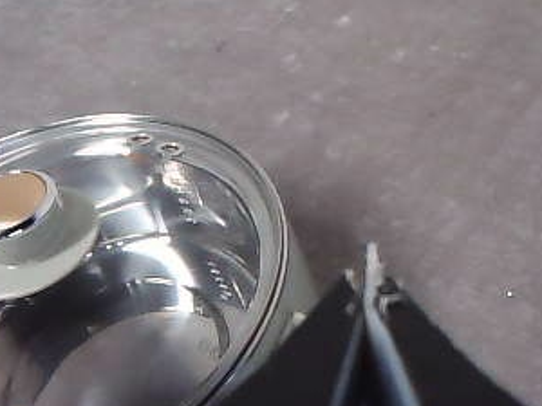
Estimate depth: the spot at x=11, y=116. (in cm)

76.8 cm.

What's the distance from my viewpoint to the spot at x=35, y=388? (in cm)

54.3 cm.

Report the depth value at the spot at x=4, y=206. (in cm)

39.2 cm.

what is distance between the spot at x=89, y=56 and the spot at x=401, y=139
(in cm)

33.9 cm.

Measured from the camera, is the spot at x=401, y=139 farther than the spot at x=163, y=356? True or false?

True.

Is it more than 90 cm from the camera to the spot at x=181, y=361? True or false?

False.

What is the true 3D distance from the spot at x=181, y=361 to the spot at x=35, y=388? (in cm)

9.1 cm.

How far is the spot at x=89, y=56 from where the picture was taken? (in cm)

81.0 cm.

